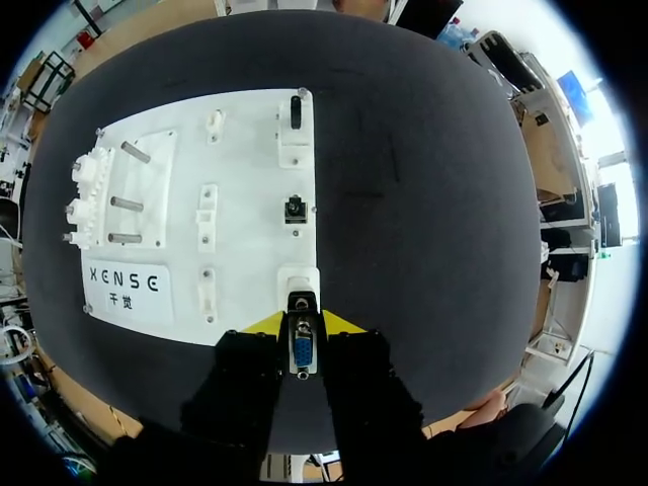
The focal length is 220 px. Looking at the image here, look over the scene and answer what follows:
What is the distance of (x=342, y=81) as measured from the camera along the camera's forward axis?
200 mm

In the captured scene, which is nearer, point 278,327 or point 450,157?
point 278,327

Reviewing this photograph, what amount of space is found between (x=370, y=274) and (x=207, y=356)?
0.18m

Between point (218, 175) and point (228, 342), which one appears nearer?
point (228, 342)

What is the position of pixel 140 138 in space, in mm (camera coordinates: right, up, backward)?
(-189, 108, -159)

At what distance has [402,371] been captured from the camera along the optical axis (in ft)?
0.64

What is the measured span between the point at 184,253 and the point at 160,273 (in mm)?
35

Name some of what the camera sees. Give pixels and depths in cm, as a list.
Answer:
- multi-pin plug (302, 354): 9.2 cm

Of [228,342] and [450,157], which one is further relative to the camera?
[450,157]

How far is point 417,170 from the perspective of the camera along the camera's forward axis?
205 mm

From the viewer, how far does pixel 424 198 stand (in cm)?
20.4

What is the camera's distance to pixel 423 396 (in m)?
0.20

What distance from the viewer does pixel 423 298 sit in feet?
0.66

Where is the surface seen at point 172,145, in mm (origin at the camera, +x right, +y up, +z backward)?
(-137, 90, -164)

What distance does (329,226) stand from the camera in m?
0.19

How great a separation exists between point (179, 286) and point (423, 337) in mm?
260

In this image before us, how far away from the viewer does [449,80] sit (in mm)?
221

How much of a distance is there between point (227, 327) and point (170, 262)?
80 millimetres
